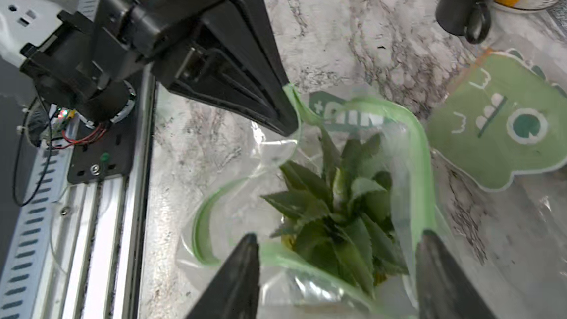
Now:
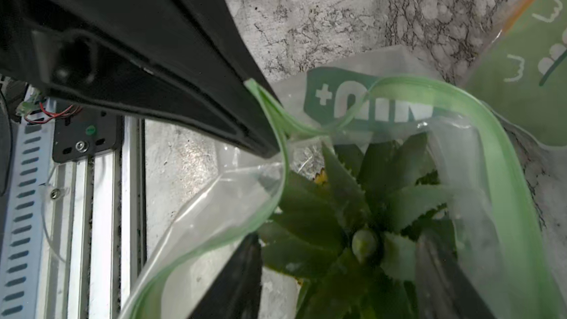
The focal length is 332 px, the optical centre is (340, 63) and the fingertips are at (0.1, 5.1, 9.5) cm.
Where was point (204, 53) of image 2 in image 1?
[267, 69]
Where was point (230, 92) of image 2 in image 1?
[276, 90]
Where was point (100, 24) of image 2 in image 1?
[228, 46]
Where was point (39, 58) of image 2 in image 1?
[183, 63]
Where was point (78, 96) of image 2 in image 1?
[188, 89]
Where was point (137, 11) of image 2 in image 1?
[240, 43]
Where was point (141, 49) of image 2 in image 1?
[242, 61]
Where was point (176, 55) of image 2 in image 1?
[255, 67]
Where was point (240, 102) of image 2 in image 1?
[280, 97]
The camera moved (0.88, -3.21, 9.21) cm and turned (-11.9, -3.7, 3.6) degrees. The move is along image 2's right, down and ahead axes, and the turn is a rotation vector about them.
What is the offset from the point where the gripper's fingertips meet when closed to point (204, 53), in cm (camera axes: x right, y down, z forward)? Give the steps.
Same point in image 1: (267, 69)
Lens distortion: small
Corrected for the turn = (267, 69) rotated by (11.9, 3.7, -3.6) degrees = (287, 4)
Parallax in x = 287 − 204 = 83 px
Pixels from centre = 287 − 340 = -53 px
Depth = (focal length × move right − pixels from centre × move ahead) / parallax = (332 × 0.88 − (-53) × 9.21) / 83 = (292.16 − (-488.13)) / 83 = 780.29 / 83 = 9.4 cm
Right of the camera = (x − centre x) × depth / focal length = (204 − 340) × 9.4 / 332 = -3.9 cm
Down from the camera = (y − centre y) × depth / focal length = (53 − 63) × 9.4 / 332 = -0.3 cm
From the fingertips = (right, down, depth) − fingertips = (-3.9, -0.3, 9.4) − (0.1, 5.1, 9.5) = (-4.0, -5.4, -0.1) cm
Between the fingers? no
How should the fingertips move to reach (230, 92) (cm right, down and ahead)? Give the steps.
Same point in image 1: (276, 90)
Lens distortion: small
Corrected for the turn = (276, 90) rotated by (11.9, 3.7, -3.6) degrees = (298, 24)
Parallax in x = 298 − 230 = 68 px
Pixels from centre = 298 − 340 = -42 px
Depth = (focal length × move right − pixels from centre × move ahead) / parallax = (332 × 0.88 − (-42) × 9.21) / 68 = (292.16 − (-386.82)) / 68 = 678.98 / 68 = 10.0 cm
Right of the camera = (x − centre x) × depth / focal length = (230 − 340) × 10.0 / 332 = -3.3 cm
Down from the camera = (y − centre y) × depth / focal length = (92 − 63) × 10.0 / 332 = 0.9 cm
From the fingertips = (right, down, depth) − fingertips = (-3.3, 0.9, 10.0) − (0.1, 5.1, 9.5) = (-3.4, -4.2, 0.5) cm
Between the fingers? no
